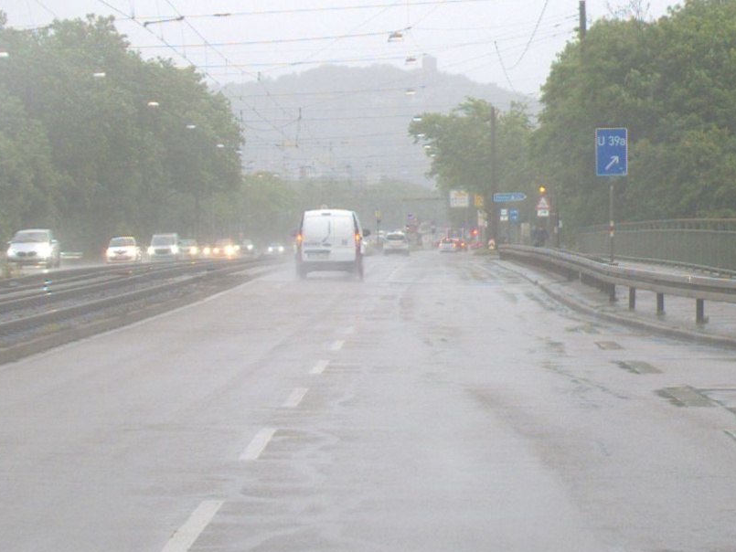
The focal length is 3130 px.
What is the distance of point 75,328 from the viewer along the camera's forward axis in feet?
130

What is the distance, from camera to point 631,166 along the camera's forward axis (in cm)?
6032

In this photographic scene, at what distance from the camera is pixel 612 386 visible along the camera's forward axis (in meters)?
60.5

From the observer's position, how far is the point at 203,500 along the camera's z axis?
1750cm

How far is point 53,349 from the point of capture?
35631mm

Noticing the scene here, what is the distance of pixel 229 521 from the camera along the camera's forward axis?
16.2 metres

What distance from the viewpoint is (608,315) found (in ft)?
198
